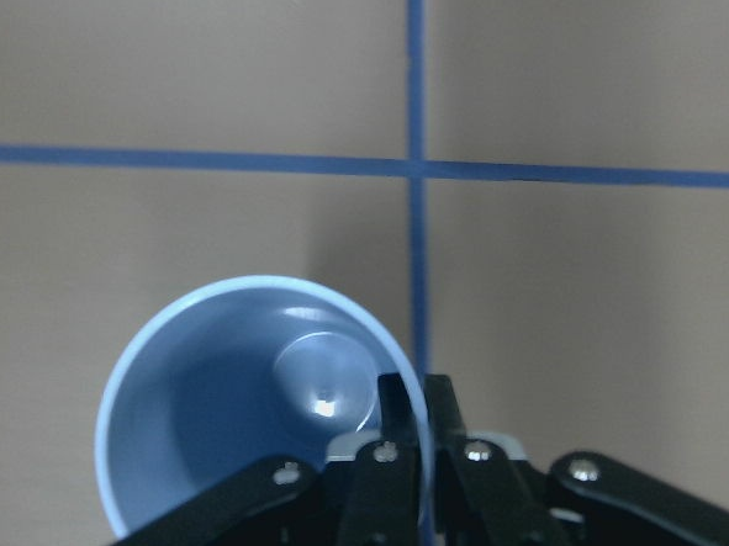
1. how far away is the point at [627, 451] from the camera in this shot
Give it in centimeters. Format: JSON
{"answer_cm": 34.1}
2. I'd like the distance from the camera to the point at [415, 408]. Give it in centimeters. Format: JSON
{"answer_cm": 14.0}
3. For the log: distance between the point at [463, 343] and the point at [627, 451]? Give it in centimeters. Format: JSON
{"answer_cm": 12.4}
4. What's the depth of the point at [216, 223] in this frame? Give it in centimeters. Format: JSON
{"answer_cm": 29.1}
